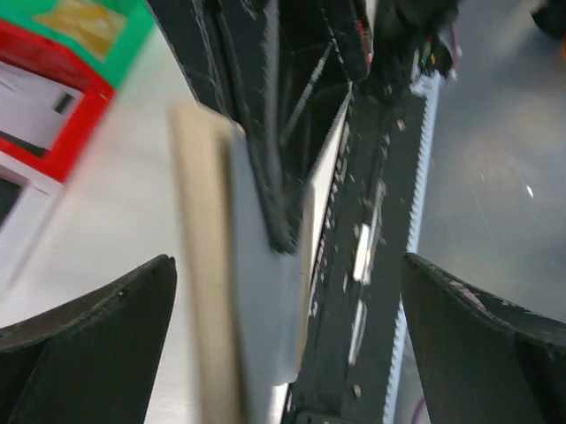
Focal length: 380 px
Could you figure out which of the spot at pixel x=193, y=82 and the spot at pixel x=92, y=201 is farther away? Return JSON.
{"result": "spot at pixel x=92, y=201"}
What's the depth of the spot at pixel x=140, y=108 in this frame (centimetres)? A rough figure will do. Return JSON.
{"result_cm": 46}
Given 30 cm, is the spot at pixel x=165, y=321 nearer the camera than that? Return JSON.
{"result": true}
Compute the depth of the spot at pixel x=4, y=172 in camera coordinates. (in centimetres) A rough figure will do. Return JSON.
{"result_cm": 38}
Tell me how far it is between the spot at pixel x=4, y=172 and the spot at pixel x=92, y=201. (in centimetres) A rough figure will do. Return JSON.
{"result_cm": 8}
